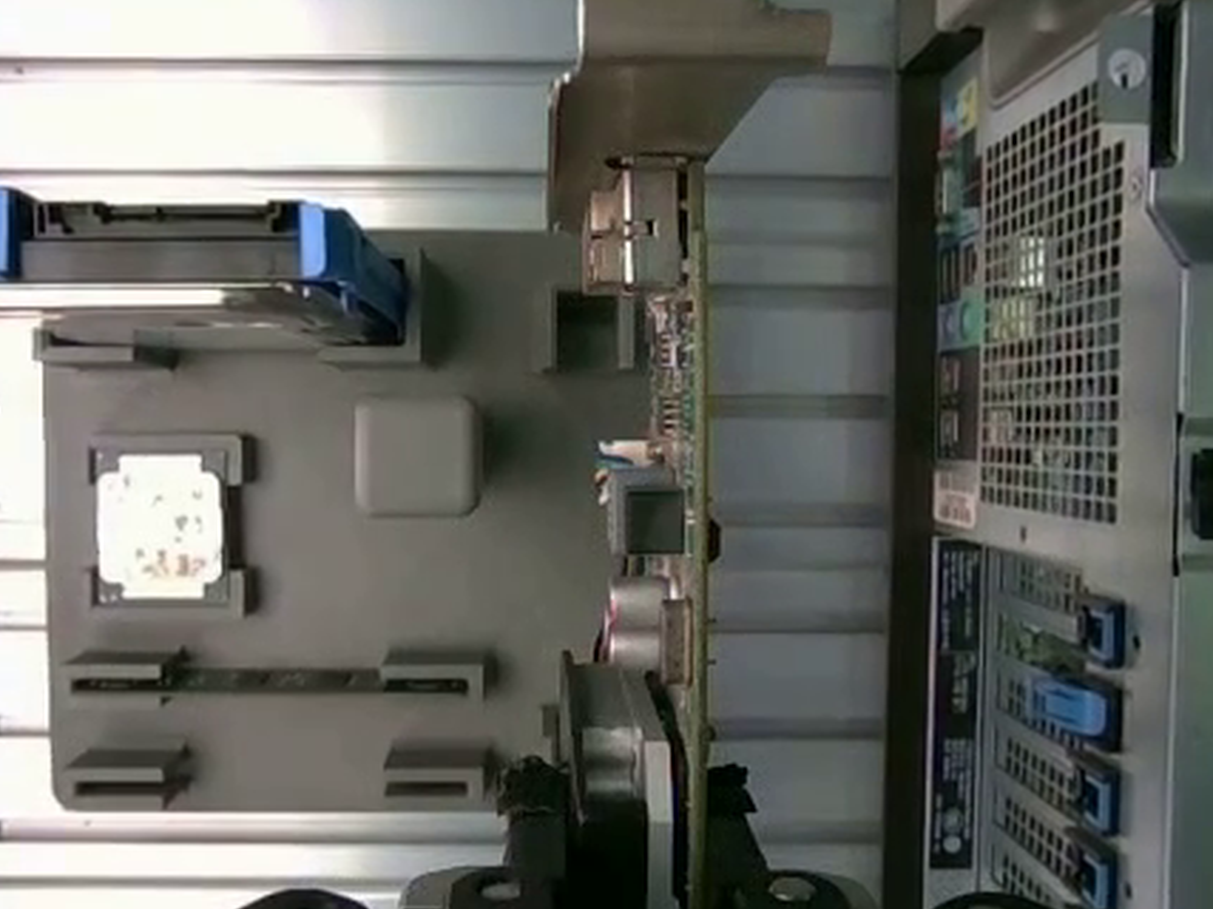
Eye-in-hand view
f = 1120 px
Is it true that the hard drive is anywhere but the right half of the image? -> Yes
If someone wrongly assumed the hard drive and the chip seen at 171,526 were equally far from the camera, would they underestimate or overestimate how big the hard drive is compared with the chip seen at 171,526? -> Overestimate
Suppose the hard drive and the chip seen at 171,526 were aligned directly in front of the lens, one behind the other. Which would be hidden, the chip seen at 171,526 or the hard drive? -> The chip
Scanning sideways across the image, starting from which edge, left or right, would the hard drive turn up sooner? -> Left
